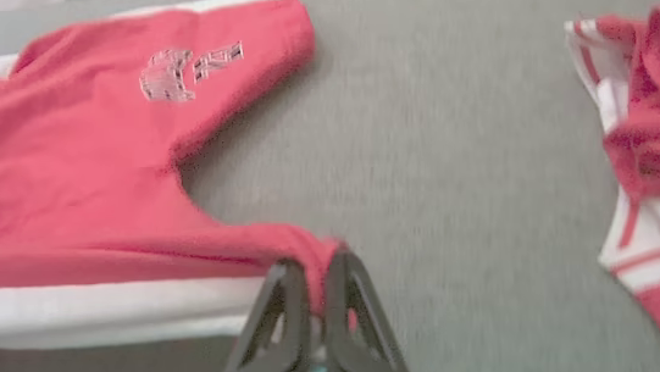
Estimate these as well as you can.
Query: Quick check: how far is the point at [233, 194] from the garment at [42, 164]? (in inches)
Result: 3.8 inches
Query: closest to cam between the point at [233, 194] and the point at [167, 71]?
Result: the point at [233, 194]
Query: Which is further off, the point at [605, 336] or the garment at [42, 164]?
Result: the garment at [42, 164]
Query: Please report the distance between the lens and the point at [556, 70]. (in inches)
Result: 11.9 inches
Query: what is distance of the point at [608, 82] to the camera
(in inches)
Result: 10.4 inches
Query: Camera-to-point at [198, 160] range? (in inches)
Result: 11.5 inches
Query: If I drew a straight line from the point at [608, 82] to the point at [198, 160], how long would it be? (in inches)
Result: 7.4 inches
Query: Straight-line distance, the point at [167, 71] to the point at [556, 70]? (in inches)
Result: 7.8 inches
